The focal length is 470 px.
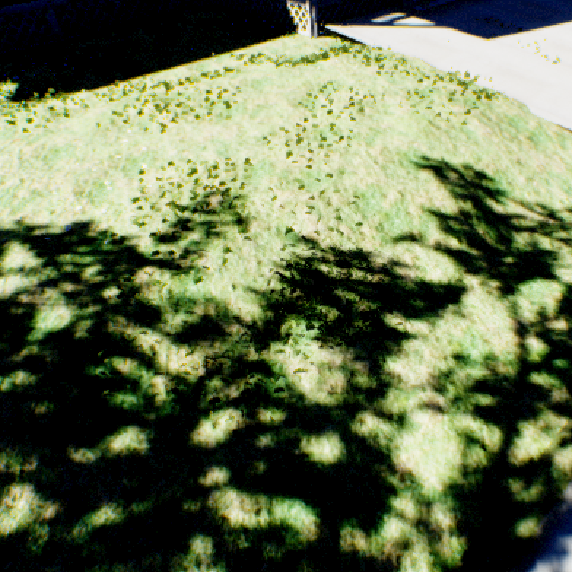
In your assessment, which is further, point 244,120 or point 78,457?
point 244,120

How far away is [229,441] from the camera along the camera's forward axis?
468cm

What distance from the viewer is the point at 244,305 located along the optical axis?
18.7 feet

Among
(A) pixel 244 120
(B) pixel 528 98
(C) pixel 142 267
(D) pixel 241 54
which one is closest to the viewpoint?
(C) pixel 142 267

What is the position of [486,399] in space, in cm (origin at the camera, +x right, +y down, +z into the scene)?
(212, 118, 472)

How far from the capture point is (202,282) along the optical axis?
5763 mm

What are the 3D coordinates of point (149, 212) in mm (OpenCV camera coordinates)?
(-1846, -1037, 6734)

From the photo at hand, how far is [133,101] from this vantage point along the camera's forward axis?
9.35 meters

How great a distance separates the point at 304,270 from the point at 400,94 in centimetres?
486

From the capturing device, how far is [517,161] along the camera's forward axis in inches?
292

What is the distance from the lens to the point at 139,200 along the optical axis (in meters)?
6.91

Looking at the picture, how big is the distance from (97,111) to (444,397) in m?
8.16

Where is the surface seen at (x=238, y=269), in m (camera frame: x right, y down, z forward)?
(-0.56, -0.22, 5.92)

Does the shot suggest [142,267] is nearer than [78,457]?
No

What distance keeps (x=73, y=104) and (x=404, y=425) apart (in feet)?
29.5

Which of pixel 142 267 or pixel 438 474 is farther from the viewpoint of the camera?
pixel 142 267

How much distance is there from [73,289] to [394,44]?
966 cm

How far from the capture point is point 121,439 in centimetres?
477

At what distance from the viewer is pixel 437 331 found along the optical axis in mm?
5397

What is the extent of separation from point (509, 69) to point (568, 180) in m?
4.27

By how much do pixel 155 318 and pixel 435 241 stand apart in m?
3.74

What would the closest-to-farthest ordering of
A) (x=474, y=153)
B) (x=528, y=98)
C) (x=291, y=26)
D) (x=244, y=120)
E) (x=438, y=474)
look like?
(x=438, y=474) < (x=474, y=153) < (x=244, y=120) < (x=528, y=98) < (x=291, y=26)

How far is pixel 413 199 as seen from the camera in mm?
6674
